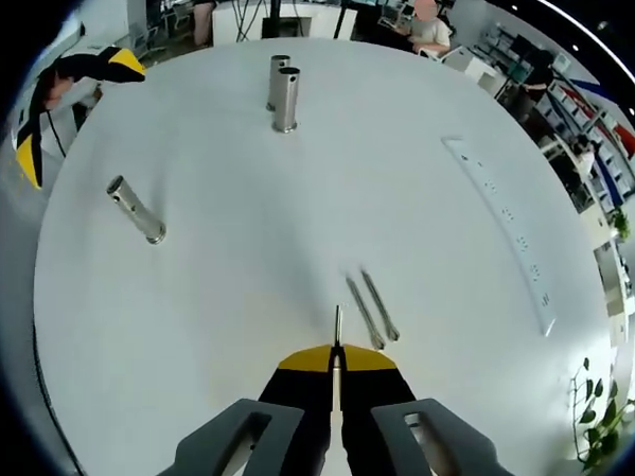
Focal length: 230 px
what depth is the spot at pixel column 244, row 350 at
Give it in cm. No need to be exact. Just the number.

12

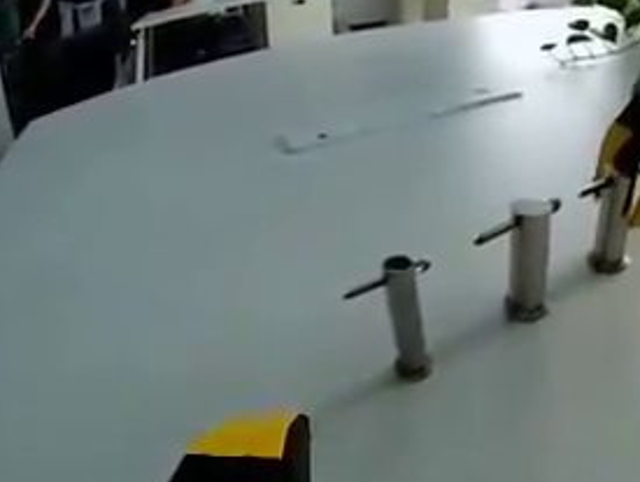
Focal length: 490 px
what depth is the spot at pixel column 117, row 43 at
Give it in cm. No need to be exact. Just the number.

427

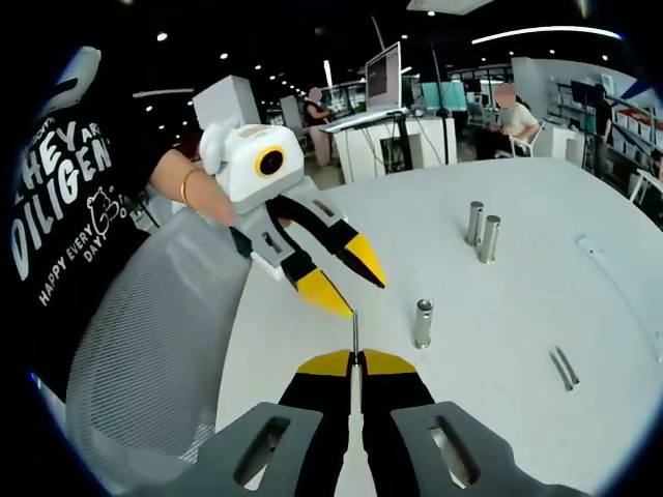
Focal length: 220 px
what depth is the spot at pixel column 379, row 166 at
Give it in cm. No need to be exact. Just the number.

191

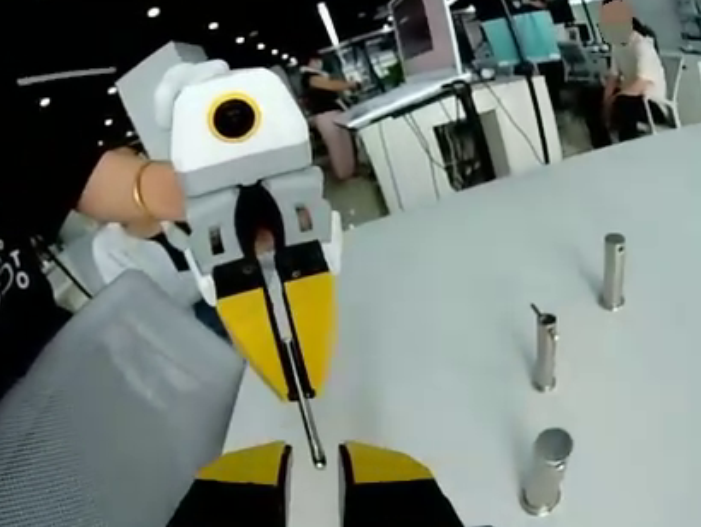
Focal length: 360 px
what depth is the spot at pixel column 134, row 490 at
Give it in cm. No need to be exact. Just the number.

21

